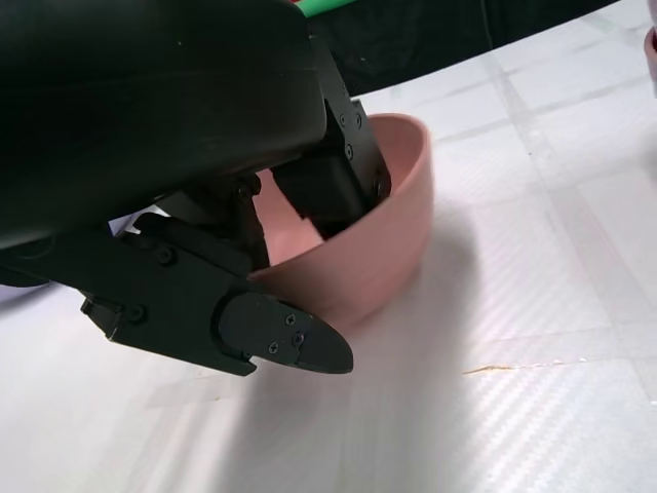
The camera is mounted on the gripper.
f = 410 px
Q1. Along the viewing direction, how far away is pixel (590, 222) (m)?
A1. It's roughly 0.168 m from the lens.

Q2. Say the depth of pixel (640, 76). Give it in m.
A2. Its depth is about 0.251 m.

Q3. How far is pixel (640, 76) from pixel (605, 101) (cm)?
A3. roughly 3.2 cm

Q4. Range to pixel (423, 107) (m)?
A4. About 0.361 m from the camera.

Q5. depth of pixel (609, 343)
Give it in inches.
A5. The camera is 4.9 in from pixel (609, 343).

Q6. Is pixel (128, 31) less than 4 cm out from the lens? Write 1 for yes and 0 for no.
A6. 0

